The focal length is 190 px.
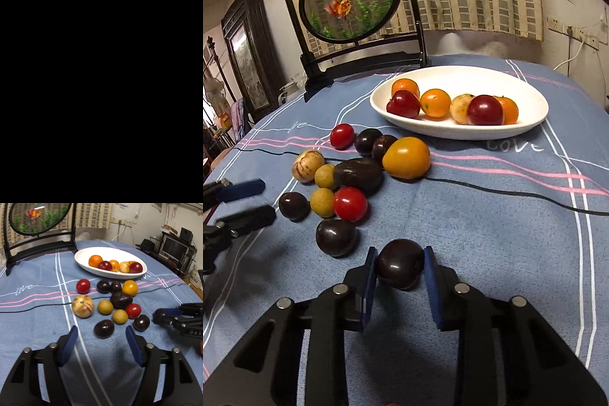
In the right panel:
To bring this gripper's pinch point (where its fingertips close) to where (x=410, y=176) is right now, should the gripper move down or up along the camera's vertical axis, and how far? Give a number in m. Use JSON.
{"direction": "up", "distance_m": 0.060}

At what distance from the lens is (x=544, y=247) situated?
4.26 inches

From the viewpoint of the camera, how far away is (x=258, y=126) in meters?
0.383

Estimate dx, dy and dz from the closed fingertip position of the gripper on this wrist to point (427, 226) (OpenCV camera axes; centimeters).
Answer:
(1.7, -2.0, 1.0)

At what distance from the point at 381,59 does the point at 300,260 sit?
48.9cm

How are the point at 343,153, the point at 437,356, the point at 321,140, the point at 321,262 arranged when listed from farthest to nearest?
the point at 321,140 → the point at 343,153 → the point at 321,262 → the point at 437,356

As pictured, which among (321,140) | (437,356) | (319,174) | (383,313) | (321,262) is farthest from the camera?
(321,140)

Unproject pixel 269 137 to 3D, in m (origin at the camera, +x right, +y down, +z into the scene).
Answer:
(-0.297, -0.145, 0.323)

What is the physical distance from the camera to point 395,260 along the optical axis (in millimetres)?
105

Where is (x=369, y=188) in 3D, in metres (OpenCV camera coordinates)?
(-0.031, -0.012, 0.160)

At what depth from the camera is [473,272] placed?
111 mm

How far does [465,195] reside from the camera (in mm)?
150

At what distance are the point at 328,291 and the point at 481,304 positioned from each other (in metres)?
0.066

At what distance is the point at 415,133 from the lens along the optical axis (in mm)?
213

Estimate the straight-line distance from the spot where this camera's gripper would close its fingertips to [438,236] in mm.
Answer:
28

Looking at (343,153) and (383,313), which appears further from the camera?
(343,153)

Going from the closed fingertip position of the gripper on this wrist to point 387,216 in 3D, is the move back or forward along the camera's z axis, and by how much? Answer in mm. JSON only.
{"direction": "forward", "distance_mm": 23}

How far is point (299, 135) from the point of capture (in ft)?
0.904

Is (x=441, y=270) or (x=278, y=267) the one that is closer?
(x=441, y=270)

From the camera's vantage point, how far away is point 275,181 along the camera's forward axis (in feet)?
0.712

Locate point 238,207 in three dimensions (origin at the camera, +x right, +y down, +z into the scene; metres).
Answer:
(-0.243, 0.006, 0.200)

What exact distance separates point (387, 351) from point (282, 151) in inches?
12.39

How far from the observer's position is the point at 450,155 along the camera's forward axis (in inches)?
7.16

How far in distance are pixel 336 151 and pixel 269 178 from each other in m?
0.114

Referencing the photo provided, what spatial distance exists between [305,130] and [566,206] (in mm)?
367

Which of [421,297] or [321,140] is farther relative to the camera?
[321,140]

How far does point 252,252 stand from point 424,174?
19.5 cm
